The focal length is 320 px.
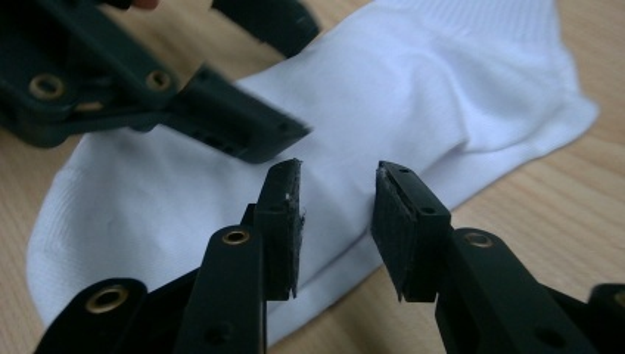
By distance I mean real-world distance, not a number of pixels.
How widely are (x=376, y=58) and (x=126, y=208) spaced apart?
11.3cm

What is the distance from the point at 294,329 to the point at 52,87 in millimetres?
89

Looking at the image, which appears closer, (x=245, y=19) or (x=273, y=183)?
(x=273, y=183)

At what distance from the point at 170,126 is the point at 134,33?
104 millimetres

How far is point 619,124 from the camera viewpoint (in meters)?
0.128

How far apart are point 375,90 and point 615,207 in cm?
9.6

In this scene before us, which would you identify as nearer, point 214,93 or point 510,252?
point 510,252

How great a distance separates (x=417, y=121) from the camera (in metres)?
0.123

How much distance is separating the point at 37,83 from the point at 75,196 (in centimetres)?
4.6

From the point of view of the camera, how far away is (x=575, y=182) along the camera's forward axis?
0.388 ft

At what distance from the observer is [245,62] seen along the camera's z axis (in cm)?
15.0

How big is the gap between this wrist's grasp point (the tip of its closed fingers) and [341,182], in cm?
0.5

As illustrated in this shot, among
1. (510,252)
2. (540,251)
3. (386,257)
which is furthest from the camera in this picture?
(540,251)

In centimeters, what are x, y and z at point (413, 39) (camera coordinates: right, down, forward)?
(4.5, -6.1, 14.1)

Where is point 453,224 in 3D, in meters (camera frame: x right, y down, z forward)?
(0.050, 0.017, 0.113)

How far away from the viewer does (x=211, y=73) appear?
90 mm

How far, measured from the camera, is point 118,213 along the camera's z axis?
0.336 feet

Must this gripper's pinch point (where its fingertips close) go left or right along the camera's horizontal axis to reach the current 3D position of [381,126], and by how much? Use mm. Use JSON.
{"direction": "right", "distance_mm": 18}

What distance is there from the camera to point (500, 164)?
0.122m

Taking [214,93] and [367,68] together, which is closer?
[214,93]

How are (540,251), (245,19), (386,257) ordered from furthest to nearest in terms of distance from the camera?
(245,19)
(540,251)
(386,257)

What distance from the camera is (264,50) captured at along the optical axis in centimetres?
15.3

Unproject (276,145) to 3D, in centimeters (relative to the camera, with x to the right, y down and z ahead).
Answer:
(-1.1, -1.0, 10.4)

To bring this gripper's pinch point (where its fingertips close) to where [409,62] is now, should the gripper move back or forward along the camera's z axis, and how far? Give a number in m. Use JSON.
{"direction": "forward", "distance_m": 0.022}

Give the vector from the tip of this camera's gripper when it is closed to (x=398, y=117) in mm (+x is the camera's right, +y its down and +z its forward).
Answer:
(25, -30, 13)

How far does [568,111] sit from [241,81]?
13.7cm

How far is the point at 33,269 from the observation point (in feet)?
0.319
